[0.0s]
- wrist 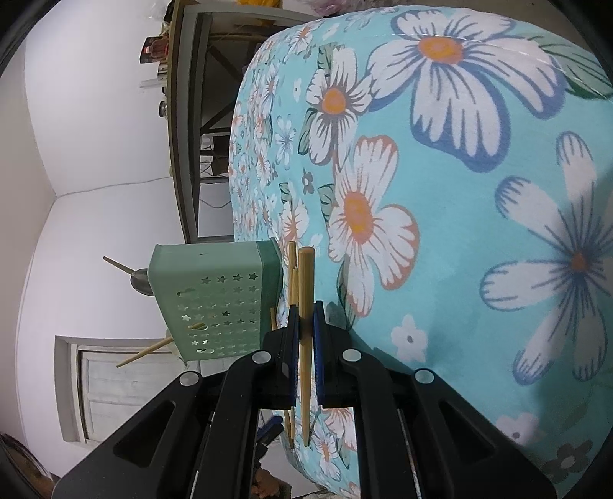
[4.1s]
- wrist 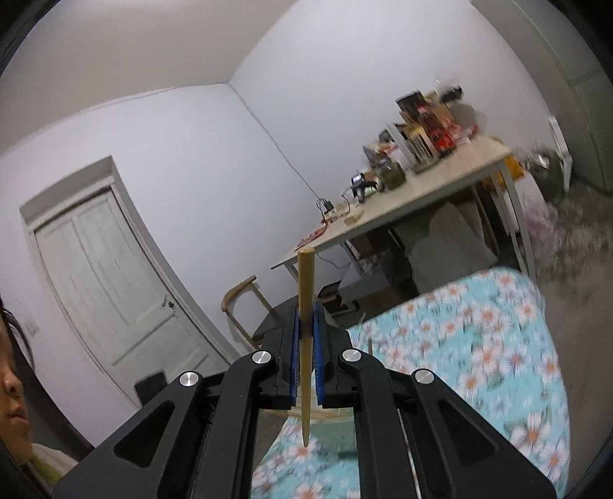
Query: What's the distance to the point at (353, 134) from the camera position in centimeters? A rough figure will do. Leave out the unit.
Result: 193
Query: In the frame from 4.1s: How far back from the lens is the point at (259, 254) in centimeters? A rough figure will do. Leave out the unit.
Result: 185
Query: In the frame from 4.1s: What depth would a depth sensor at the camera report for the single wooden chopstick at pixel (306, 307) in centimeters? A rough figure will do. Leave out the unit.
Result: 11
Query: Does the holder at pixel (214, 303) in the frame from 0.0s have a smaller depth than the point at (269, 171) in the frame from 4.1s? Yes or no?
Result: Yes.
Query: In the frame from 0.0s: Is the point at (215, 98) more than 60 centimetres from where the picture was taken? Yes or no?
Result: Yes.
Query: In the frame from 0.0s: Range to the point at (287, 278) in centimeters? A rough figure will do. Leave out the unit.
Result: 22
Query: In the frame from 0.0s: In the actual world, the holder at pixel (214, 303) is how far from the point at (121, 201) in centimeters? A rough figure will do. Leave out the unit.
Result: 245
